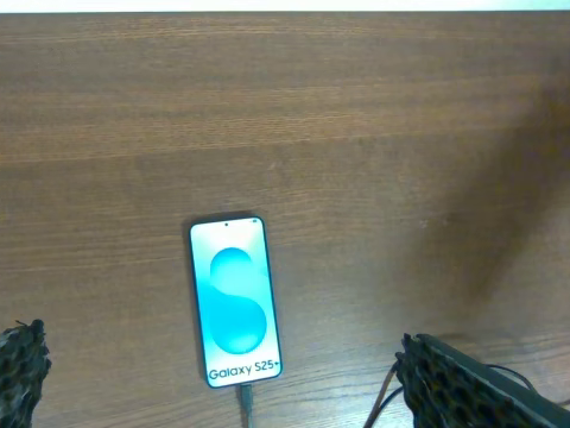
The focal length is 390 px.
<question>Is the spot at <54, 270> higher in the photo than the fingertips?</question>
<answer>yes</answer>
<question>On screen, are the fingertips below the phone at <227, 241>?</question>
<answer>yes</answer>
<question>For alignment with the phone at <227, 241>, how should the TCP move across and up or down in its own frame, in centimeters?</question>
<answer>left 0.2 cm / down 11.8 cm</answer>
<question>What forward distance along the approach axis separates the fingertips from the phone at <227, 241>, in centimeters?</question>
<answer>25.7 cm</answer>
